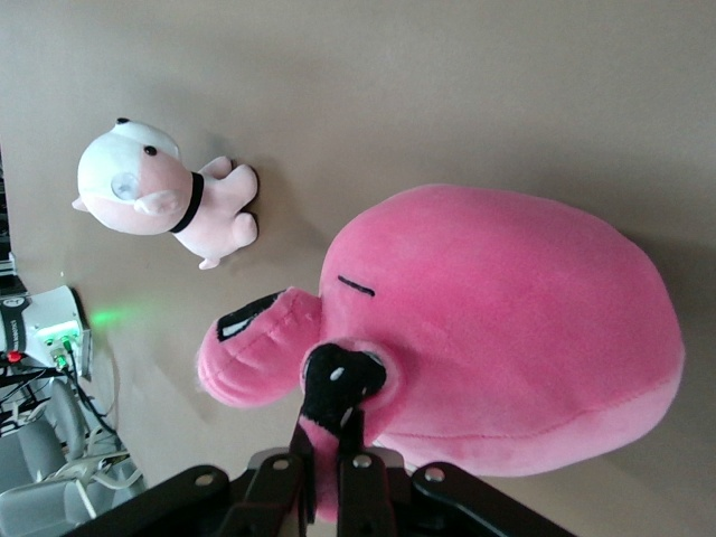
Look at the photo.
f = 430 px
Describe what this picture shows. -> A black gripper is holding part of a large pink plush toy on a beige surface, with a smaller pale pink and white plush animal wearing a black collar nearby and some robotic equipment at the left edge.
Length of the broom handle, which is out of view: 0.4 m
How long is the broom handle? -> The broom handle is 0.4 m long.
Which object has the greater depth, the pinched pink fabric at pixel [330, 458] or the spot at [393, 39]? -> The spot at [393, 39].
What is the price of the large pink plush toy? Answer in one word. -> Unknown
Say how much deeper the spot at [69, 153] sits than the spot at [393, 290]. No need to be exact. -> Around 77 cm.
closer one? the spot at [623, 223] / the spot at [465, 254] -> The spot at [465, 254].
